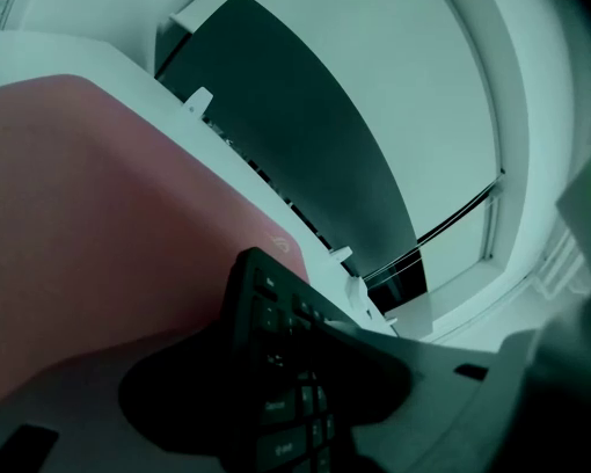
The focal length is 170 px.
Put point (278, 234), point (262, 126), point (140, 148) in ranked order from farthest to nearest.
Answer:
point (262, 126) > point (278, 234) > point (140, 148)

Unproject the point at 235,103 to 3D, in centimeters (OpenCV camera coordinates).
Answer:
(-10.8, -26.2, 28.2)

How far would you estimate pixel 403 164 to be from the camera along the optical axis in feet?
1.879

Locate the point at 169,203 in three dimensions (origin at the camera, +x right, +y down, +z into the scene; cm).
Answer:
(-10.7, -2.9, 12.5)

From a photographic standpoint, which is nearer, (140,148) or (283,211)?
(140,148)

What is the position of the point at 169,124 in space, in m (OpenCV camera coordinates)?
(-0.178, -0.169, 0.191)

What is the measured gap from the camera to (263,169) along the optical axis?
37.2 centimetres

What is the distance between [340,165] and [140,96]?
1.298 ft

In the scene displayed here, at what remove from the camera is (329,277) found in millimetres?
396

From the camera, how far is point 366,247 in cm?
52.6

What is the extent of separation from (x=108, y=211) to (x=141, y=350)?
0.308 ft

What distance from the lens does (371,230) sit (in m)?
0.486

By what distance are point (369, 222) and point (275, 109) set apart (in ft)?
1.168

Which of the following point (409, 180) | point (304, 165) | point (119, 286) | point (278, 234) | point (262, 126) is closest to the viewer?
point (119, 286)

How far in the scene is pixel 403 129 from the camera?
501 mm

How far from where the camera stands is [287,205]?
17.08 inches

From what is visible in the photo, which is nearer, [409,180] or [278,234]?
[278,234]

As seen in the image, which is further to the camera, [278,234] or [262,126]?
[262,126]

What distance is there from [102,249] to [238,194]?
0.193 m

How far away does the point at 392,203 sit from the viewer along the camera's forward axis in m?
0.437

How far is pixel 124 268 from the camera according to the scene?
71 millimetres

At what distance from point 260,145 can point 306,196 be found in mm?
158

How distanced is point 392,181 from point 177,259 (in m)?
0.459
